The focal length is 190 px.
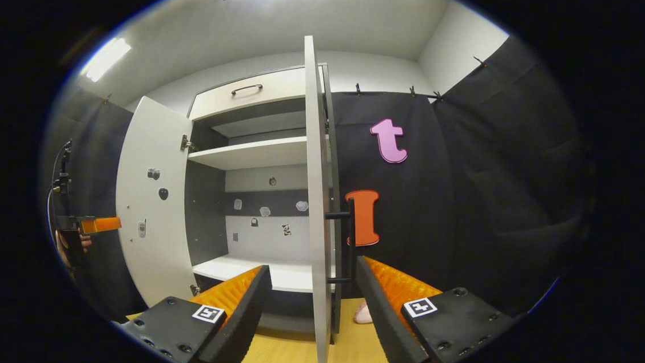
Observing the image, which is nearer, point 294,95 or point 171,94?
point 294,95

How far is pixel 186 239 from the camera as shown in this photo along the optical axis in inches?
18.94

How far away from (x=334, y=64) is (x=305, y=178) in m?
1.740

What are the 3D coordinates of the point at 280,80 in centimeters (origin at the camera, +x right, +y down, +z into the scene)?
(-13.6, -39.0, 52.1)

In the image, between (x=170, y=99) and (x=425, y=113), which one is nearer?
(x=425, y=113)

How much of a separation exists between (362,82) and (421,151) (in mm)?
1192

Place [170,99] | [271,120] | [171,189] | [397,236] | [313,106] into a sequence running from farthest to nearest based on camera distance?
[170,99] > [397,236] > [271,120] > [171,189] > [313,106]

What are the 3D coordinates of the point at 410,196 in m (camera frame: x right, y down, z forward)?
(0.449, 0.084, 0.849)

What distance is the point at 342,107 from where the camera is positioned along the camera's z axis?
1.017 meters

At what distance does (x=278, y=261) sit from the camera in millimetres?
704

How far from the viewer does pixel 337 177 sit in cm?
43.1

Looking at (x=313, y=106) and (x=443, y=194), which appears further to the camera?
(x=443, y=194)

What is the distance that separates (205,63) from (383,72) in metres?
2.265

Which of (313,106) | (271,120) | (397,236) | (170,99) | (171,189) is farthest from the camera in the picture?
(170,99)

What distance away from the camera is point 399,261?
79.7 cm

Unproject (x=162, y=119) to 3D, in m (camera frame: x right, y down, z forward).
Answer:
(-0.549, -0.251, 0.414)

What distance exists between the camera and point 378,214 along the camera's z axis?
0.863 m

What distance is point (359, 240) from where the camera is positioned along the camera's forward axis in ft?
2.786

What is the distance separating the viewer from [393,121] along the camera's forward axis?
3.102ft

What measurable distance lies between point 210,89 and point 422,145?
42.04 inches

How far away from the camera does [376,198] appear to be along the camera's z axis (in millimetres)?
876

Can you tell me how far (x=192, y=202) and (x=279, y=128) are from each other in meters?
0.499

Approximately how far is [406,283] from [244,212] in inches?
32.75
